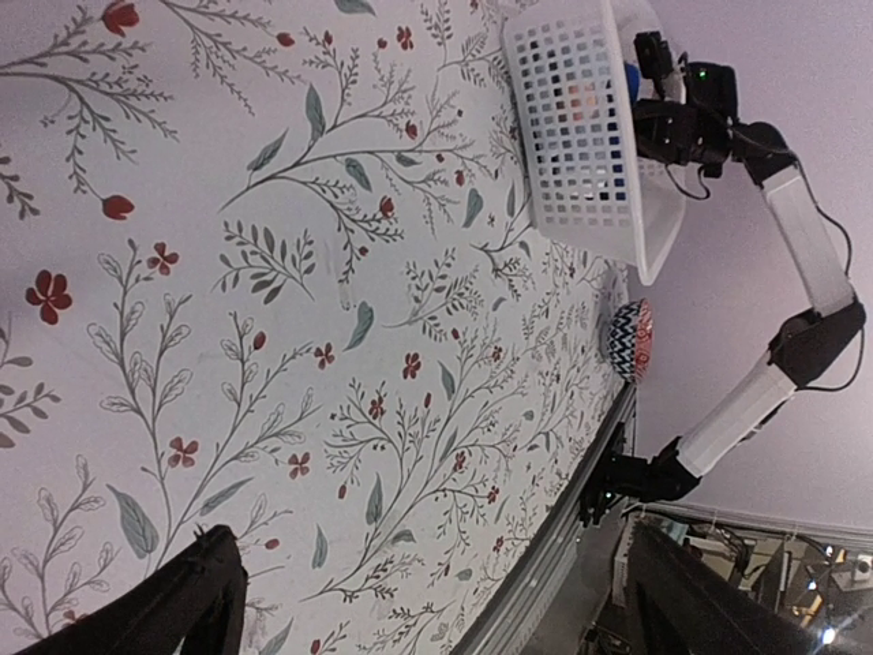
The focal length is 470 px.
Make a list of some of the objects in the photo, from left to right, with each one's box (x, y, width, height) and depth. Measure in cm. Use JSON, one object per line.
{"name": "white plastic basket", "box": [503, 0, 183, 285], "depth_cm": 29.7}
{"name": "black and white checkered object", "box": [607, 302, 35, 80], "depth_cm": 55.0}

